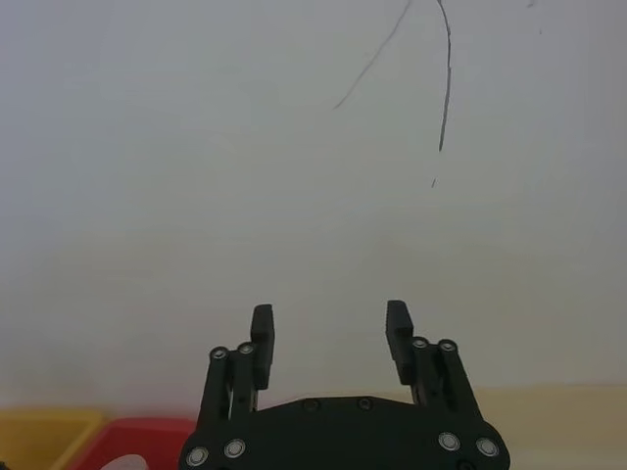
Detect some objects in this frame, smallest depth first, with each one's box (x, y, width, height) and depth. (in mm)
- red plastic bin: [69, 418, 127, 52], 392 mm
- yellow plastic bin: [0, 408, 105, 62], 441 mm

